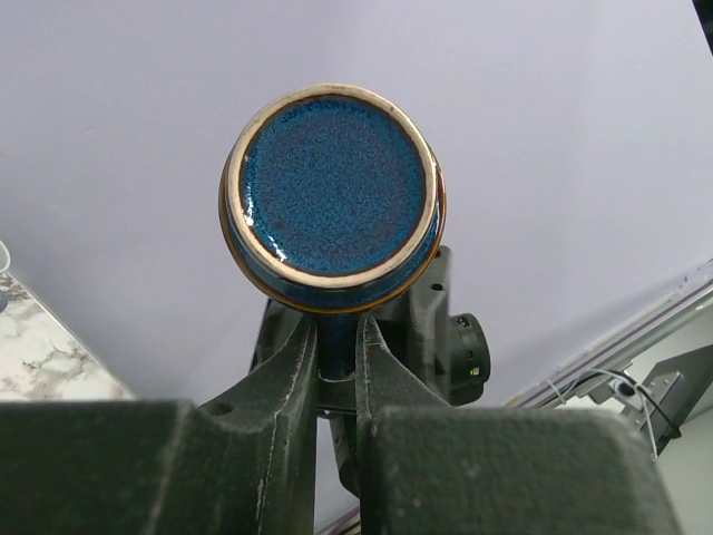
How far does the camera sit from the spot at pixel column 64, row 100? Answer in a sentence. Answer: The spot at pixel column 64, row 100 lies at roughly 57.5 cm from the camera.
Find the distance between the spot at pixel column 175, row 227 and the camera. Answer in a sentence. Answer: The range from the camera to the spot at pixel column 175, row 227 is 63.0 cm.
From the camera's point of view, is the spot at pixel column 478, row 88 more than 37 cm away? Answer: yep
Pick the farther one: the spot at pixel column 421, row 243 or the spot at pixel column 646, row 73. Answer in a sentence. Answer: Of the pair the spot at pixel column 421, row 243 and the spot at pixel column 646, row 73, the one farther out is the spot at pixel column 646, row 73.
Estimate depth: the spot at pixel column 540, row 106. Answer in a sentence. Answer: The estimated depth of the spot at pixel column 540, row 106 from the camera is 59.6 cm.
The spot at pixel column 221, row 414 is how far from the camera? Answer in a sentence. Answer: The camera is separated from the spot at pixel column 221, row 414 by 7.2 cm.
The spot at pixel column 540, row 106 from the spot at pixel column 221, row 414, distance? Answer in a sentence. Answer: The 3D distance between the spot at pixel column 540, row 106 and the spot at pixel column 221, row 414 comes to 64.3 cm.
